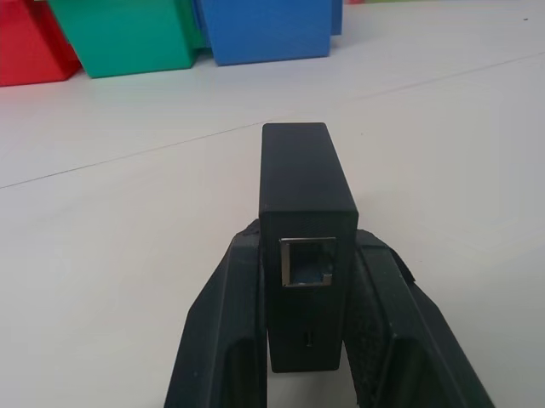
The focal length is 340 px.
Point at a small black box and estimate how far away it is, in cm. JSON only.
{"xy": [307, 207], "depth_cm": 6.8}
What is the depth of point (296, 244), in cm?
7.1
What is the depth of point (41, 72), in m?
0.33
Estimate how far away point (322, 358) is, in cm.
8.5
